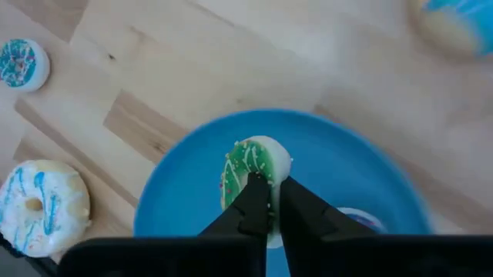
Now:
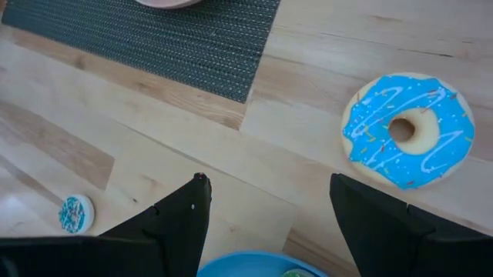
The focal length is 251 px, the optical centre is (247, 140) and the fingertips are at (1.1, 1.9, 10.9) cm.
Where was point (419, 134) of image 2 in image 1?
out of view
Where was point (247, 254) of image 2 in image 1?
[262, 111]
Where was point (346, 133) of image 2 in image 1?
out of view
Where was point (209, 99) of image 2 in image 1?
out of view
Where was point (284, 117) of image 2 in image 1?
out of view
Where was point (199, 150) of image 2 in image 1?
out of view
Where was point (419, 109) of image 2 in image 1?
out of view
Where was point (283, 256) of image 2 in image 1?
[311, 114]
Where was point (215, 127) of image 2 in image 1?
out of view
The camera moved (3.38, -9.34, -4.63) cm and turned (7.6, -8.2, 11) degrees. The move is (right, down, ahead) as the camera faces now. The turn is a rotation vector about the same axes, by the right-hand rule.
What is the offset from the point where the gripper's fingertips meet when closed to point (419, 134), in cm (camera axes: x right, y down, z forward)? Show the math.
In image 1: out of view, so can't triangulate
Depth ≈ 17.3 cm
Right of the camera = (x − centre x) × depth / focal length = (419 − 247) × 17.3 / 251 = 11.9 cm
Down from the camera = (y − centre y) × depth / focal length = (134 − 140) × 17.3 / 251 = -0.4 cm
Offset = (right, down, depth) − fingertips = (11.9, -0.4, 17.3) − (1.1, 1.9, 10.9) = (10.8, -2.3, 6.4) cm
Between the fingers? no
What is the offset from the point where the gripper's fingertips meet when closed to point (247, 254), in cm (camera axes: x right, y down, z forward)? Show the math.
In image 1: (262, 111)
Lens distortion: small
Corrected for the turn = (262, 111) rotated by (-7.6, 8.2, -11) degrees = (295, 138)
Parallax in y = 138 − 254 = -116 px
Pixels from centre = 138 − 140 = -2 px
Depth = (focal length × move down − pixels from centre × move ahead) / parallax = (251 × (-9.34) − (-2) × (-4.63)) / (-116) = (-2344.34 − 9.26) / (-116) = -2353.6 / (-116) = 20.3 cm
Right of the camera = (x − centre x) × depth / focal length = (247 − 247) × 20.3 / 251 = 0.0 cm
Down from the camera = (y − centre y) × depth / focal length = (254 − 140) × 20.3 / 251 = 9.2 cm
Offset = (right, down, depth) − fingertips = (0.0, 9.2, 20.3) − (1.1, 1.9, 10.9) = (-1.1, 7.3, 9.4) cm
Between the fingers? no
